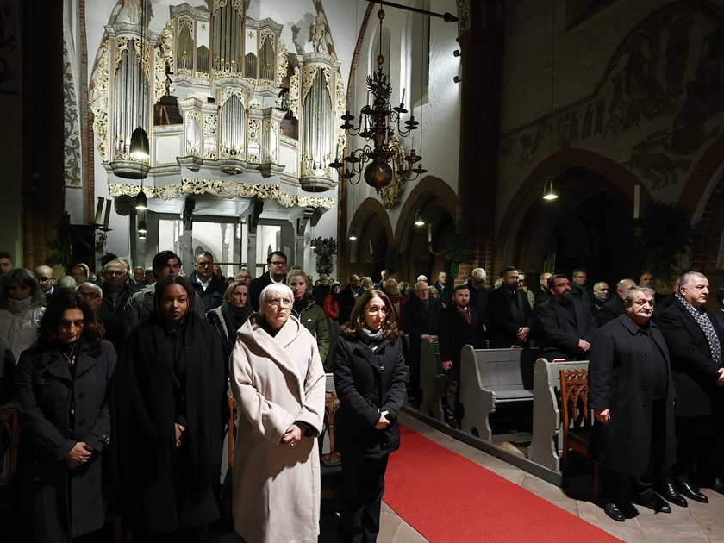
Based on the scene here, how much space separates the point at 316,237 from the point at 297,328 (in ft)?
48.8

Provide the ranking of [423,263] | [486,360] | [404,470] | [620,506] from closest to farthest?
[620,506] < [404,470] < [486,360] < [423,263]

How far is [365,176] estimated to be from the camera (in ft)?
28.8

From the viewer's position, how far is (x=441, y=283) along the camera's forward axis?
10177 mm

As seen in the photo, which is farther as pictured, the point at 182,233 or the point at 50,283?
the point at 182,233

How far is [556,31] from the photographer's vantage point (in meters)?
9.27

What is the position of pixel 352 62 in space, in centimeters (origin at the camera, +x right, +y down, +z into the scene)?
(-31, -697, 1732)

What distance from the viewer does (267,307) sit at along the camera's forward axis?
2.57 m

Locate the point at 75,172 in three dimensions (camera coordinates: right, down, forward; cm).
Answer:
(-780, -267, 1389)

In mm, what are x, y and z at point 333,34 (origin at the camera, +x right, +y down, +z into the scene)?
(-963, -7854, 17210)

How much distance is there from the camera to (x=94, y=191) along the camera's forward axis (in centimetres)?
1493

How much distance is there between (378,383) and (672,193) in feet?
19.5

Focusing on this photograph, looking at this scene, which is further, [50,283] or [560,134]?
[560,134]

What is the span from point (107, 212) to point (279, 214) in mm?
5107

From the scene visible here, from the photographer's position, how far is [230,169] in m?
14.3

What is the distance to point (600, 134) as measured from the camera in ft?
26.7

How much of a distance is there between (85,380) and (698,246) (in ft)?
22.8

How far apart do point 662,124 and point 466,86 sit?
441cm

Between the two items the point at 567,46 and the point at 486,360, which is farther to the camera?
the point at 567,46

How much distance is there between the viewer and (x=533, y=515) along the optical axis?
3.58 m

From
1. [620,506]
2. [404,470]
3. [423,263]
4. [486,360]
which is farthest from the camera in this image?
[423,263]

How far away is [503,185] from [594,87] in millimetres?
2558

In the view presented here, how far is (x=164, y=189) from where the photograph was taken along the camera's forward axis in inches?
568
